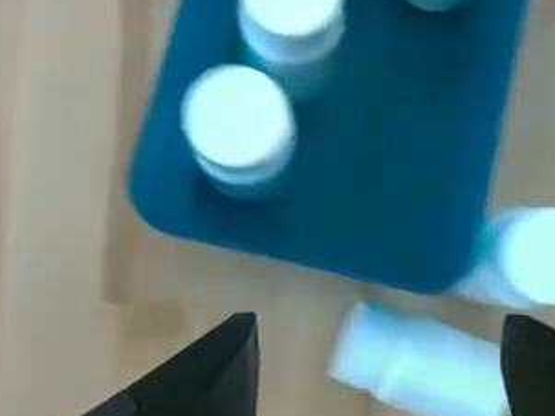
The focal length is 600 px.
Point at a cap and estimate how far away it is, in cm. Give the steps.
Pixel: (237, 105)
Opposite edges: (182, 117), (292, 117)
Size in the image = 292 - 182 = 110 px
True size: about 3.7 cm
Distance = focal length * true size / size in the image = 600 * 3.7 / 110 = 20.2 cm
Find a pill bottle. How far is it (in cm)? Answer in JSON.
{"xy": [537, 261], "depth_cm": 21.3}
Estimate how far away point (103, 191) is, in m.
0.266
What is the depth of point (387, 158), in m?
0.281
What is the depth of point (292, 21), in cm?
20.6
